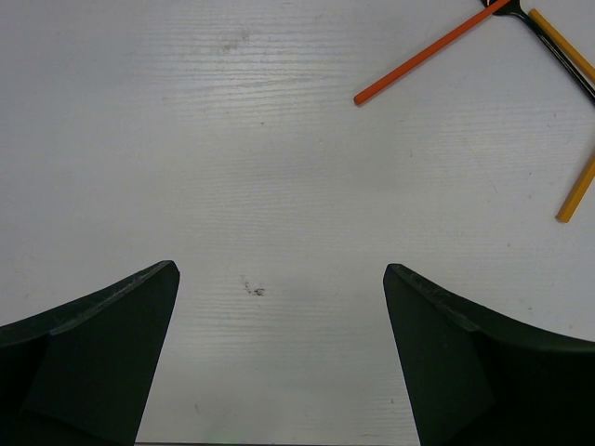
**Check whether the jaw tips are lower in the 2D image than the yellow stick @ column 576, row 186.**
yes

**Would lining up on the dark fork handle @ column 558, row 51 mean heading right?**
yes

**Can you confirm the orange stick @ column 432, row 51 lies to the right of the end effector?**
yes

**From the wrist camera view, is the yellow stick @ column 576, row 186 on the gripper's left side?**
no

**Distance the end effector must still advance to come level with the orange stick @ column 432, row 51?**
17.6 centimeters

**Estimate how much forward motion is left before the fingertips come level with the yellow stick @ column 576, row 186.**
11.1 centimeters

